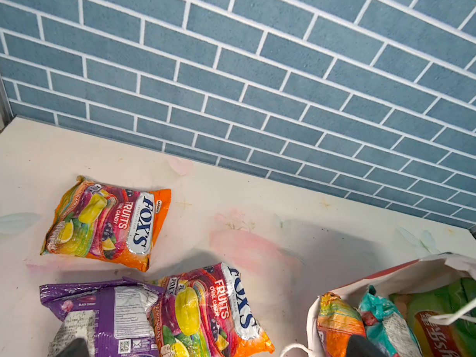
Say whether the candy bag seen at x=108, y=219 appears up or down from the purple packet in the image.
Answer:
Up.
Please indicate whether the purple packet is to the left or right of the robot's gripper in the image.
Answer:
Left.
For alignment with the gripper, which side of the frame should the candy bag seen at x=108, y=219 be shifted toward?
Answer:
Right.
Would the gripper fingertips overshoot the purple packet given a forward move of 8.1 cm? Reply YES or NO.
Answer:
NO.
